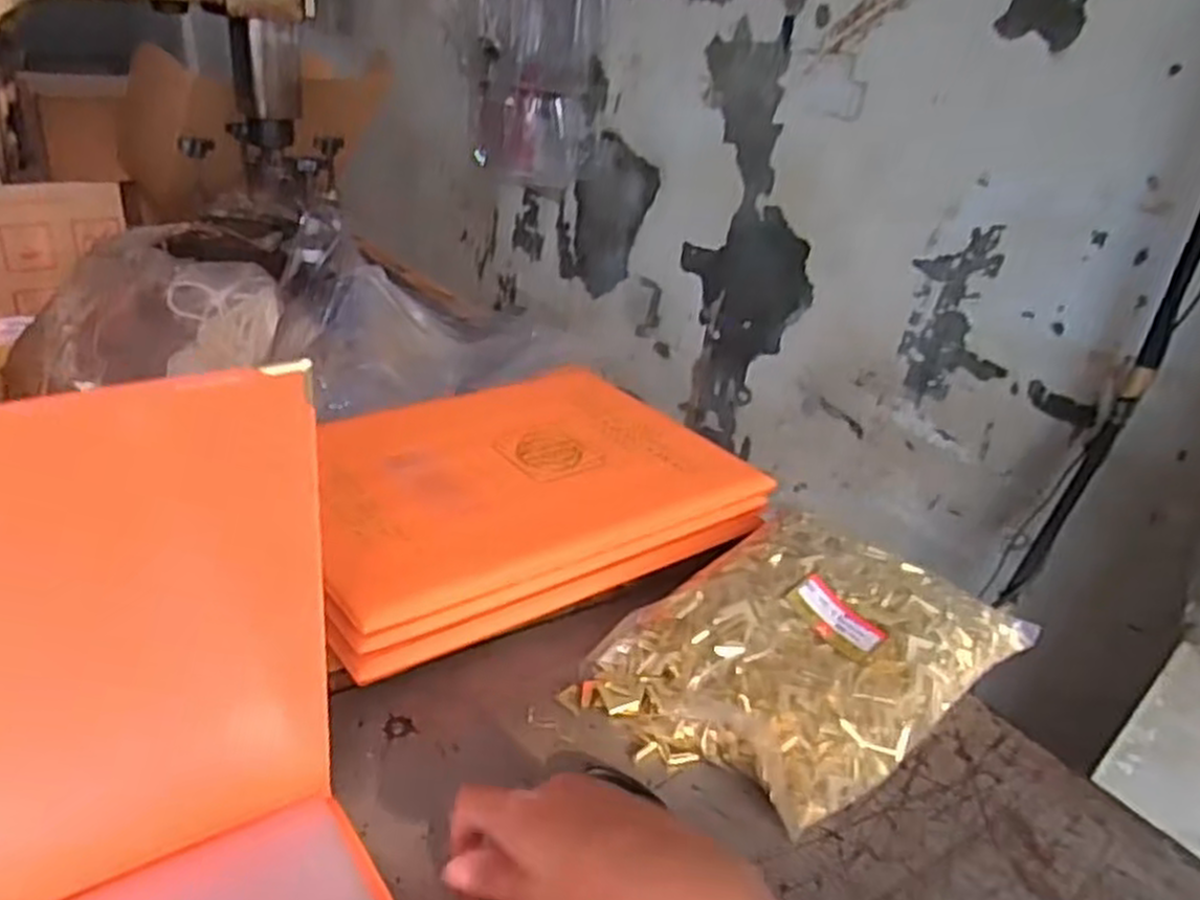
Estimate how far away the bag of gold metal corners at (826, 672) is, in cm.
52.1
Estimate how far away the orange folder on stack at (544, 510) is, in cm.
61.7
